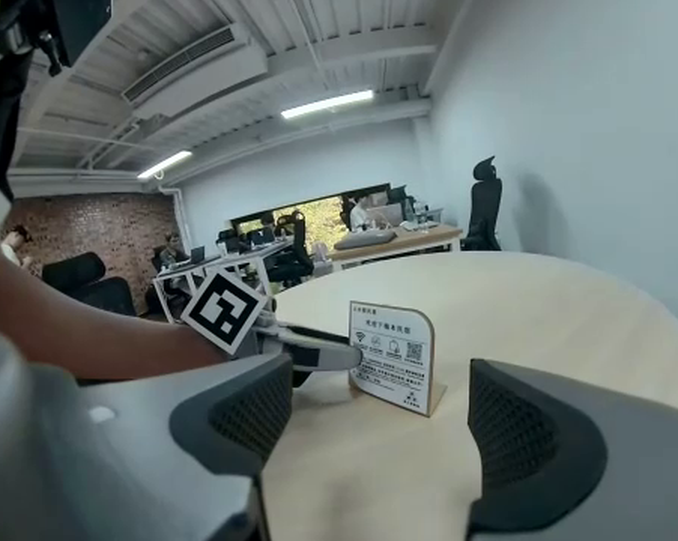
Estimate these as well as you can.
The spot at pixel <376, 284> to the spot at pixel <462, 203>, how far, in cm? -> About 259.2 centimeters
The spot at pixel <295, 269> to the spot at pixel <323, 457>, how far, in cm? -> About 257.0 centimeters
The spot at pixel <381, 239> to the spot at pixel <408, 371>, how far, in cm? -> About 102.6 centimeters
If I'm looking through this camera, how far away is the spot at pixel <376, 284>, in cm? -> About 65.7 centimeters
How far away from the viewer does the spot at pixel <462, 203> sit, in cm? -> About 258.6 centimeters
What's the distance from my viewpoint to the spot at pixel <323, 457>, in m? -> About 0.205 meters
